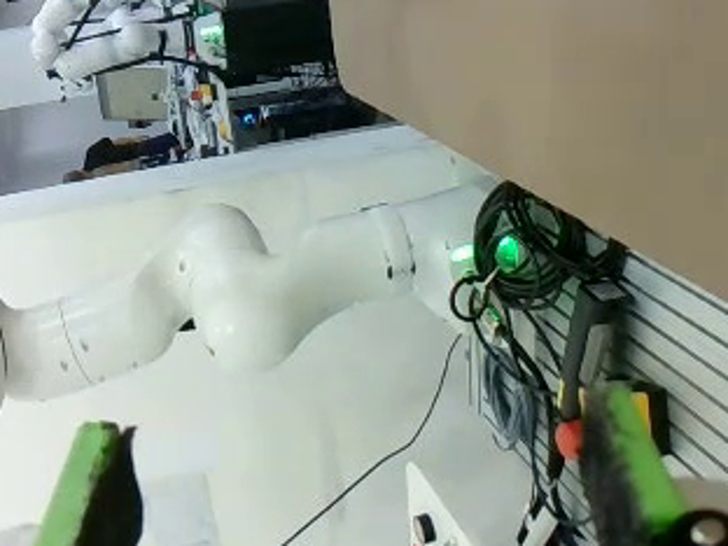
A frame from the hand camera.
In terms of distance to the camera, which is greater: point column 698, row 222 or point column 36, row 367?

point column 36, row 367

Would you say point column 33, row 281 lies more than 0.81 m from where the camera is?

yes

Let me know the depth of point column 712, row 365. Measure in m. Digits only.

0.70

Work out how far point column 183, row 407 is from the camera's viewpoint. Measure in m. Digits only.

2.03

